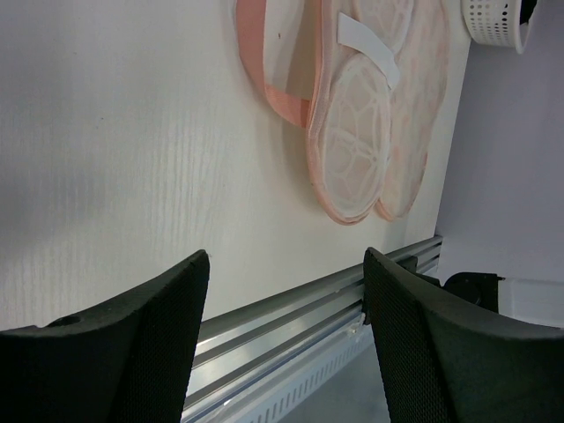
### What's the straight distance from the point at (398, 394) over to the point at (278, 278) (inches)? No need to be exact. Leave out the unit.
8

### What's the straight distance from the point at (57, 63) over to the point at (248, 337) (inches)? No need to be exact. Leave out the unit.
9

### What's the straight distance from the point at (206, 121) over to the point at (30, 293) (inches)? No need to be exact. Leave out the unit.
5

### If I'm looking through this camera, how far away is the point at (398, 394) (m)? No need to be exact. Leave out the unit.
0.10

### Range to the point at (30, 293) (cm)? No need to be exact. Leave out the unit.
16

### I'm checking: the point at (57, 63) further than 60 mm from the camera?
yes

